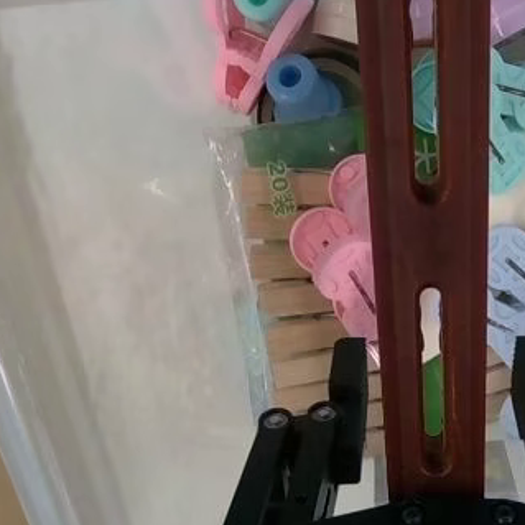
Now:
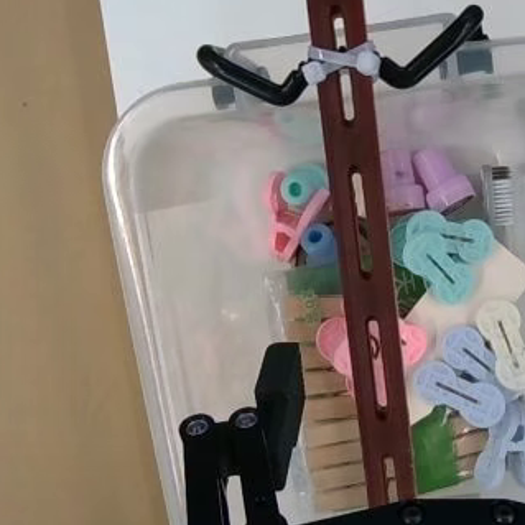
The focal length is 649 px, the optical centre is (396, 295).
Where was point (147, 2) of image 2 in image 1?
out of view
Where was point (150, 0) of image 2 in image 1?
out of view
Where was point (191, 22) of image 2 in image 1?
out of view
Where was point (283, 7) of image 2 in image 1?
out of view
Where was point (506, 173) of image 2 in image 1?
out of view
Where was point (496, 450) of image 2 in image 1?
out of view
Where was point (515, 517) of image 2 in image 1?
on the gripper
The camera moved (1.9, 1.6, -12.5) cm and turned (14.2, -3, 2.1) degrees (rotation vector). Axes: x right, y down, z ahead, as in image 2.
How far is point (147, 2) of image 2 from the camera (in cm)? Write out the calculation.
In image 1: out of view, so can't triangulate
Estimated depth: about 37.4 cm
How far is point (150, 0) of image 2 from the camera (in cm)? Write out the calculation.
In image 1: out of view, so can't triangulate
Estimated depth: about 37.4 cm
